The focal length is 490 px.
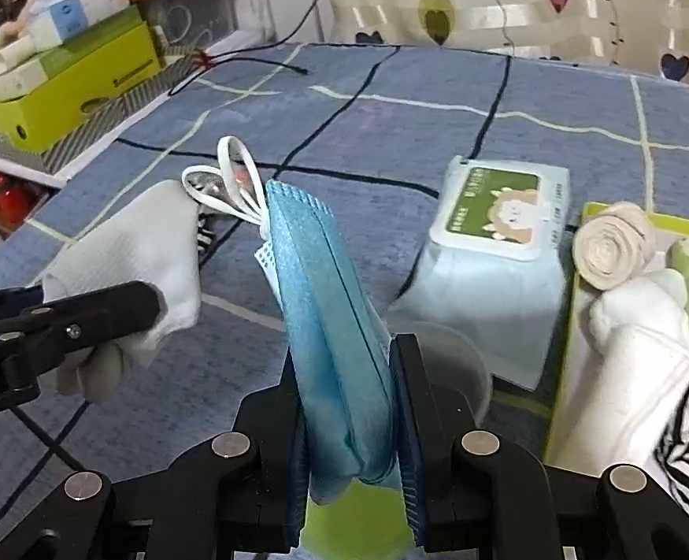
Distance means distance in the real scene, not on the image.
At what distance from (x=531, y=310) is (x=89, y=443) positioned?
284 mm

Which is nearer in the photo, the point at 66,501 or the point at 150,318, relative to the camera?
the point at 66,501

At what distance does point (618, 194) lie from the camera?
35.8 cm

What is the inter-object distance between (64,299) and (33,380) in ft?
0.138

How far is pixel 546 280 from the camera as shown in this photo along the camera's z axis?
23.8cm

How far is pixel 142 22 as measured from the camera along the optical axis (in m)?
0.663

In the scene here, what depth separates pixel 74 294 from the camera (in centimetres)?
16.1

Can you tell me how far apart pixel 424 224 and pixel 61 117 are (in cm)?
54.8

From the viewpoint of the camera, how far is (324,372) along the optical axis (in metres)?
0.103

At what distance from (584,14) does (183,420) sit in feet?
2.255

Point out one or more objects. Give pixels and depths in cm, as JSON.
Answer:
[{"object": "folded blue face mask", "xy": [327, 320], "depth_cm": 10.8}, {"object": "white sock", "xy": [625, 368], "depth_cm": 20.7}, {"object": "wet wipes pack", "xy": [498, 209], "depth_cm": 27.0}]

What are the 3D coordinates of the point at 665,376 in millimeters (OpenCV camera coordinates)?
(155, 52, 195)

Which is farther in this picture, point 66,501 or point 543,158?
point 543,158

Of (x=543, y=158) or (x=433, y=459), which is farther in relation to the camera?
(x=543, y=158)

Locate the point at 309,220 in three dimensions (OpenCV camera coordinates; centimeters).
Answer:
(-0.9, -1.6, 12.7)

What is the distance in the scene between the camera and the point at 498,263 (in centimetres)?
24.4

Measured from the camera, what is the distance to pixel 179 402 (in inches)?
11.60

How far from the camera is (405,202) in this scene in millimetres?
391
